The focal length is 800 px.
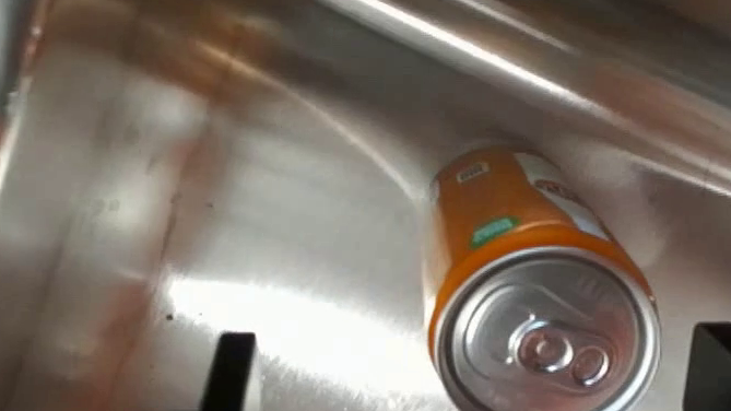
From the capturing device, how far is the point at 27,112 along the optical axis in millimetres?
172

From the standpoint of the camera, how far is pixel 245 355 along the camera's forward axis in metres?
0.141

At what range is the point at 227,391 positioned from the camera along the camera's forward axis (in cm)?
12.8

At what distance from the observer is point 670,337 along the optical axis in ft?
0.703

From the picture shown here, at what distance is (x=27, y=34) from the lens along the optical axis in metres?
0.162

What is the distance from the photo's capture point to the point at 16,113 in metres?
0.168

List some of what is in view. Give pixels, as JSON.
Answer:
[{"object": "orange can", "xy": [544, 349]}]

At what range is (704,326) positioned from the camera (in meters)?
0.152
